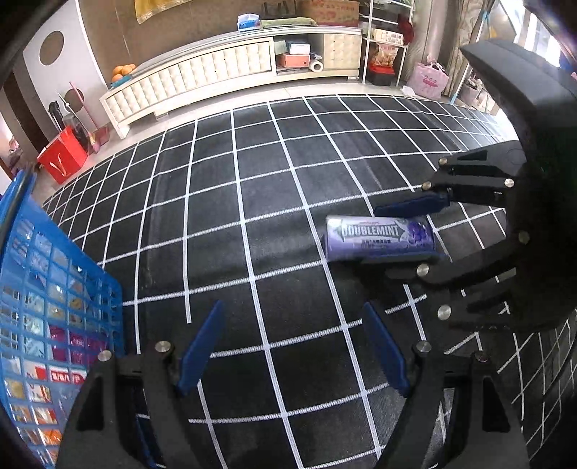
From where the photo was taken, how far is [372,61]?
104.6 centimetres

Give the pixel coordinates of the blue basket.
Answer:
(54,289)

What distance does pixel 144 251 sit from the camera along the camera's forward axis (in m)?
0.160

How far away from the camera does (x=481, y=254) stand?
0.252 feet

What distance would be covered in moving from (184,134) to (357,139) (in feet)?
0.699

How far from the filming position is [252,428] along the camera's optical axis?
99mm

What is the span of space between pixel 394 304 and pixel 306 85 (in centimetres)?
147.0

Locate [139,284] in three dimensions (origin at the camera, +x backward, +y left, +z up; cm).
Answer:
(-14.6, 12.3, -3.4)

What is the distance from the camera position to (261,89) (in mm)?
1157

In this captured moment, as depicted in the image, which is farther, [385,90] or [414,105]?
[385,90]

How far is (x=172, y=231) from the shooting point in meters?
0.168

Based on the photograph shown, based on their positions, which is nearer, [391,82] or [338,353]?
[338,353]

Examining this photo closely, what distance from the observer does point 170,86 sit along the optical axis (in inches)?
36.95

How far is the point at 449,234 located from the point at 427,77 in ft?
5.402

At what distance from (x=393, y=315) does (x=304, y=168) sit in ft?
0.468

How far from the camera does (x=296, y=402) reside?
0.108 metres

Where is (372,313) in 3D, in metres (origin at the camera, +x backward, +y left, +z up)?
(-0.098, -0.038, -0.034)

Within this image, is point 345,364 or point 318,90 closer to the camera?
point 345,364
